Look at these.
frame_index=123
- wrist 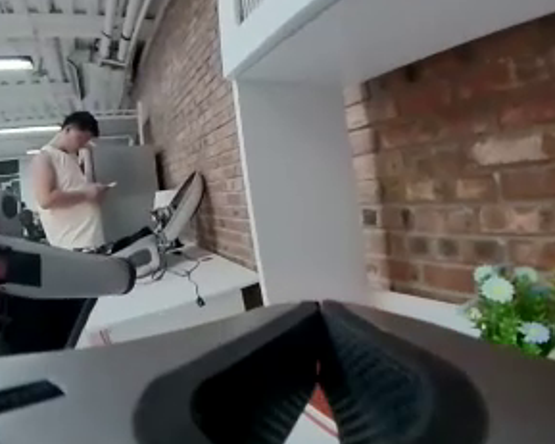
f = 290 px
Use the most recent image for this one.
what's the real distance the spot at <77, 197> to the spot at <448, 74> Roughly 187.9 cm
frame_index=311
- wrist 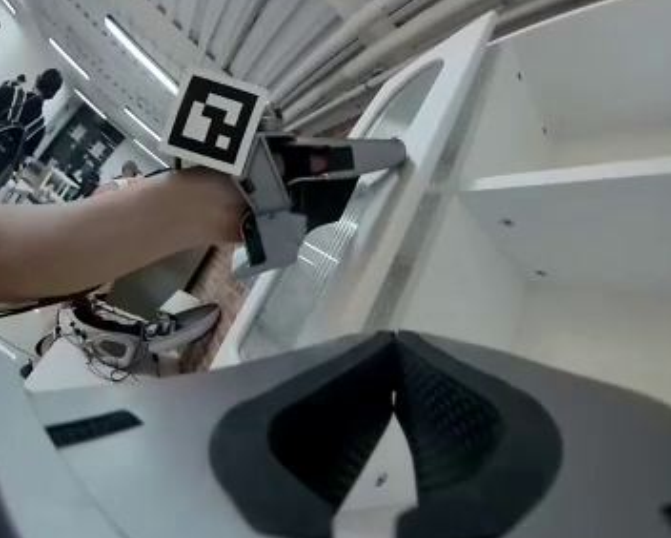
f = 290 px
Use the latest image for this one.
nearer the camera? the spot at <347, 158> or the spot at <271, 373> The spot at <271, 373>
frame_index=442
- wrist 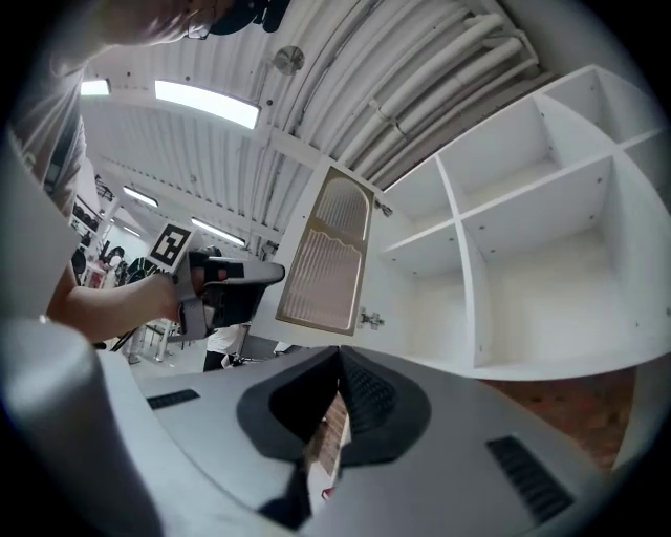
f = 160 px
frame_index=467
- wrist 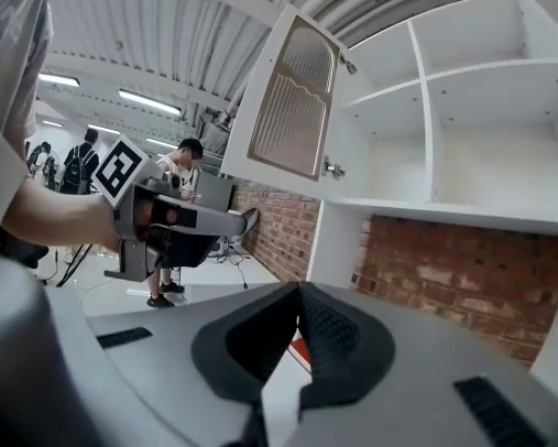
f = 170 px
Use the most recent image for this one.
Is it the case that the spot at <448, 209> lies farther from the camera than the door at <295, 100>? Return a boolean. False
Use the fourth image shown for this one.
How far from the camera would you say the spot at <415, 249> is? Roughly 47.5 cm
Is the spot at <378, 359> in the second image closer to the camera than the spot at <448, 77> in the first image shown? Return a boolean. True
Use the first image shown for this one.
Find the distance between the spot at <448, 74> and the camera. Roughly 40.3 cm
